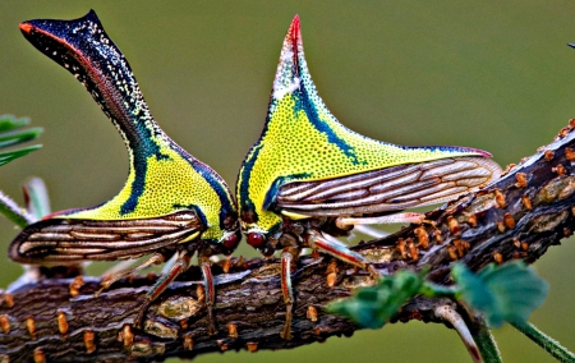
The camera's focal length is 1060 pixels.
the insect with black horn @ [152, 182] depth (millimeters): 41
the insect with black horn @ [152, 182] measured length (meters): 0.013
